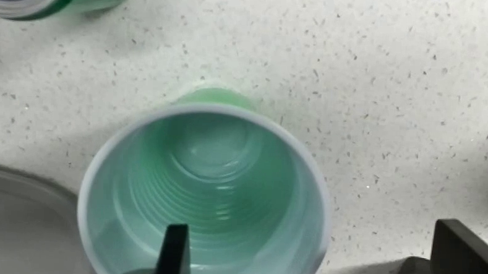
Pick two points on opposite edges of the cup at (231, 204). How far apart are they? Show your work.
Real span: about 8.9 cm
Endpoints: (85, 174), (329, 225)
Apparent span = sqrt((329 - 85)^2 + (225 - 174)^2) = 249 px
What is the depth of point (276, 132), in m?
0.152
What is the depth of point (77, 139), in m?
0.276
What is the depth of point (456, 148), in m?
0.278
